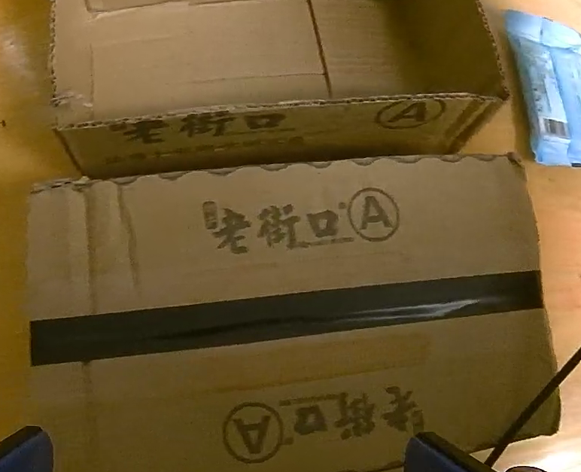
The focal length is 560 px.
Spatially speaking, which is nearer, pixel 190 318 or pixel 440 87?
pixel 190 318

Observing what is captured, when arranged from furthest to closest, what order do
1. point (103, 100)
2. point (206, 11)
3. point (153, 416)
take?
point (206, 11) → point (103, 100) → point (153, 416)

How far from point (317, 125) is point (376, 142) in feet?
0.15

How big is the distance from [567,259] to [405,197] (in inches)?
6.95

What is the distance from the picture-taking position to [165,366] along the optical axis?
0.20 m

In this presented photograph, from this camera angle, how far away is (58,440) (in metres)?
0.19

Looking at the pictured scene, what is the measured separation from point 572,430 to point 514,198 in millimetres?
172

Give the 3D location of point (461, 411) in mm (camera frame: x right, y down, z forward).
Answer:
(73, 71, 218)

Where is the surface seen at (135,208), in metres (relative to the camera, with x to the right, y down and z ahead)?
(-0.061, -0.011, 0.218)

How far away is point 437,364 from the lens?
0.22m

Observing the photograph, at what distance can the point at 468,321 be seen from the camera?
229 mm

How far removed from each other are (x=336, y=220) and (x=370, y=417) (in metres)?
0.08

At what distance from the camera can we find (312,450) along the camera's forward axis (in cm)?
20.3

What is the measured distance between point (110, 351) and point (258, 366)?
0.06 m

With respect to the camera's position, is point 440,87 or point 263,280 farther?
point 440,87

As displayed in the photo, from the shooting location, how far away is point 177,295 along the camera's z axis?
0.693 ft

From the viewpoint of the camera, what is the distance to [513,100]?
1.223 ft

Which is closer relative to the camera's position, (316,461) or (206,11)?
(316,461)

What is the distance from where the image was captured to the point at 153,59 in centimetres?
32.9

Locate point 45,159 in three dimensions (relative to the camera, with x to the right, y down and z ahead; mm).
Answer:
(-142, -48, 305)

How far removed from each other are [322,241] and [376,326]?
0.133 ft

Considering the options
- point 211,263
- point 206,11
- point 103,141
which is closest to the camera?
point 211,263

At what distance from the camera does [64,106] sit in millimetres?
240
